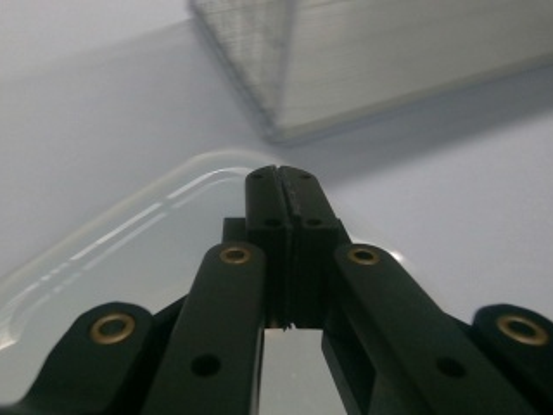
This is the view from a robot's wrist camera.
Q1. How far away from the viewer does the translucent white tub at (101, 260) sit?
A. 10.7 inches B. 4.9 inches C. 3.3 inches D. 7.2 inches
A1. D. 7.2 inches

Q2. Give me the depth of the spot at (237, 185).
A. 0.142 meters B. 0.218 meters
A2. B. 0.218 meters

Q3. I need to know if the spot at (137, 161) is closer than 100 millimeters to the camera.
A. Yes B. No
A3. B. No

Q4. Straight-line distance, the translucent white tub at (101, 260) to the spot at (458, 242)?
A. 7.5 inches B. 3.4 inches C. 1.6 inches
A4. A. 7.5 inches

